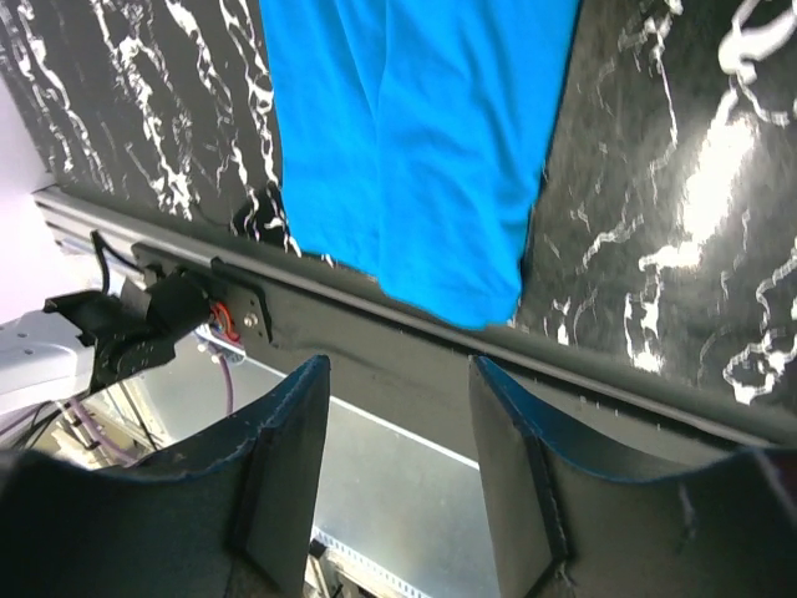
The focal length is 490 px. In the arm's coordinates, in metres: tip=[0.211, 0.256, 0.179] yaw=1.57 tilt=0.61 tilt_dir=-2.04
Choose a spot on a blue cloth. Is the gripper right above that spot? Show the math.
Blue cloth: at (416, 105)
Where the gripper would land: (565, 187)
Offset right in the picture ≈ -0.084 m
Offset up in the picture ≈ 0.038 m
Picture right, in the arm's axes = (cos(yaw), sin(yaw)) = (cos(1.57), sin(1.57)) = (0.001, 1.000)
Picture up, in the arm's axes = (-sin(yaw), cos(yaw)) = (-1.000, 0.001)
Move = offset right × picture right + offset up × picture up = -0.084 × (0.001, 1.000) + 0.038 × (-1.000, 0.001) = (-0.038, -0.084) m
Target = tip + move = (0.211, 0.256) + (-0.038, -0.084) = (0.173, 0.172) m
Distance to move = √((-0.038)² + (-0.084)²) = 0.092 m
Lined up (within 0.02 m)? 0.092 ≥ 0.02, so no
